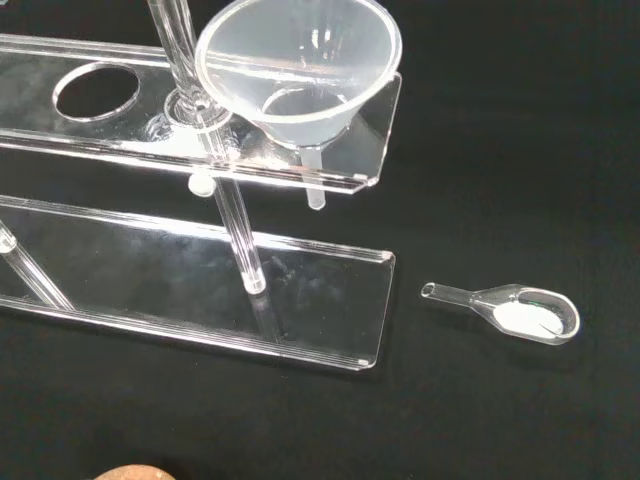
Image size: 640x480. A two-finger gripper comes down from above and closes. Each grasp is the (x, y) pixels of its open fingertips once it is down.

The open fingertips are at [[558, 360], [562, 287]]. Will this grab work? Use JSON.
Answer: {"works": true}

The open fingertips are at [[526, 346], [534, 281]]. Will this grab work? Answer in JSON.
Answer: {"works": true}

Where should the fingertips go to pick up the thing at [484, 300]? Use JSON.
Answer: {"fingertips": [[502, 351], [514, 270]]}

